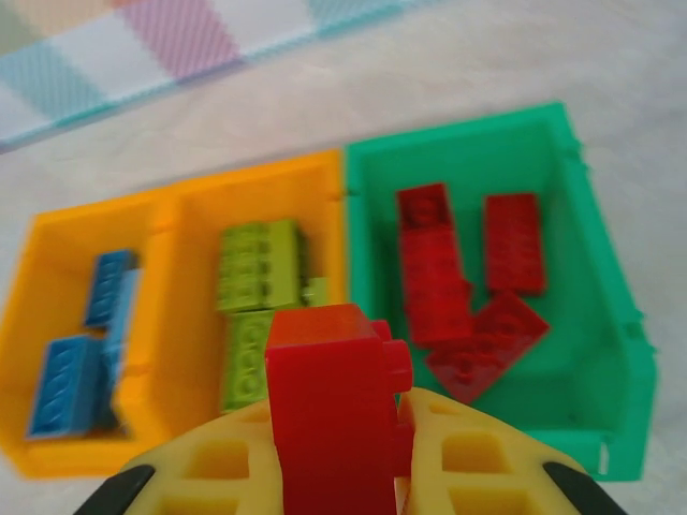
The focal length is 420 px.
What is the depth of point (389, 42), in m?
0.386
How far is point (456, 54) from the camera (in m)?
0.356
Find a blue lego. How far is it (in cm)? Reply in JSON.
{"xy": [113, 265], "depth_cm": 34.0}
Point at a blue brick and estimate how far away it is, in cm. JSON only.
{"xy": [68, 386], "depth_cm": 27.9}
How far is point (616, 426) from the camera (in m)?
0.179
